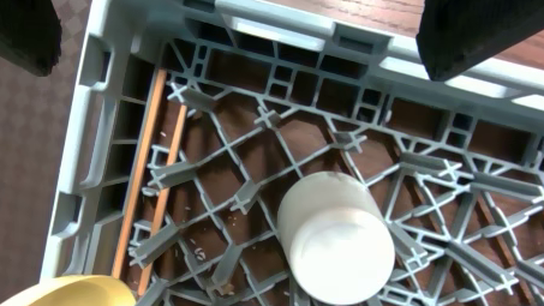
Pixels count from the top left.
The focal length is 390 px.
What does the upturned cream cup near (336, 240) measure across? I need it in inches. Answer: 2.2 in.
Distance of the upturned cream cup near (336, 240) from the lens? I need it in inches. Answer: 8.3 in.
